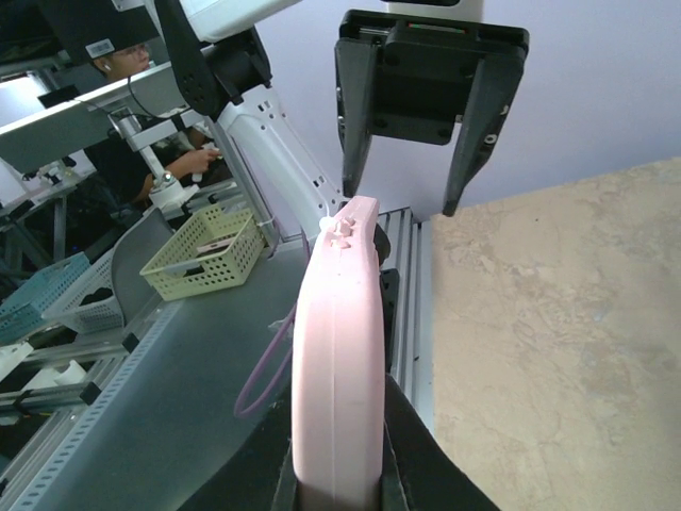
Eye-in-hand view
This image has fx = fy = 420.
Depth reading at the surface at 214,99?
447mm
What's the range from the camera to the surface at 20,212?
3144mm
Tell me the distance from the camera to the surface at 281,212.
882mm
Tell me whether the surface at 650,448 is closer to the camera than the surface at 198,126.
Yes
